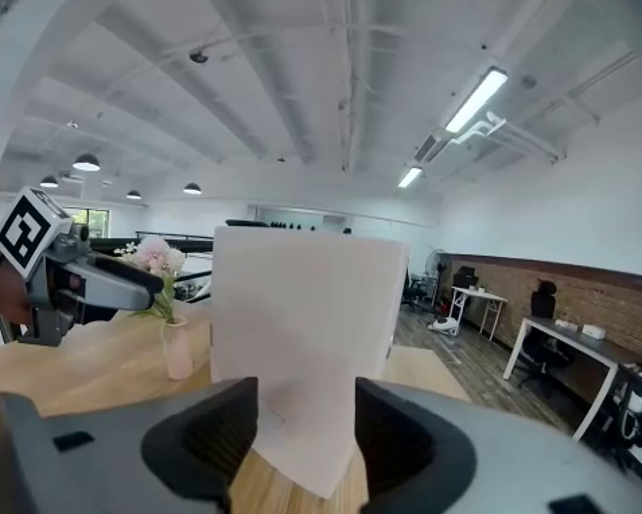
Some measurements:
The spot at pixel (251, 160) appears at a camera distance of 5.650 m.
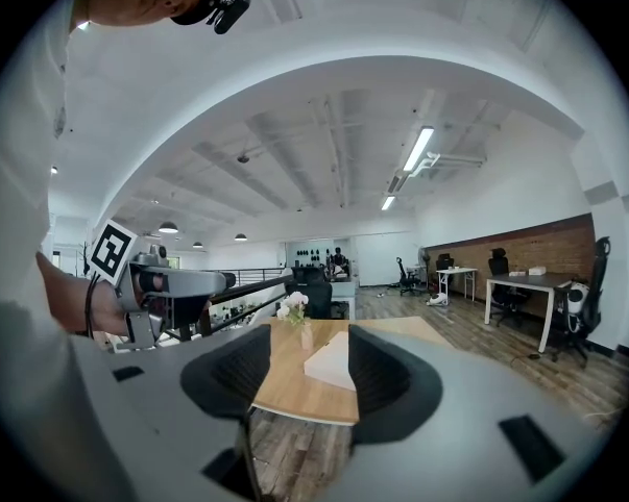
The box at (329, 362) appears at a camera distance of 0.518 m.
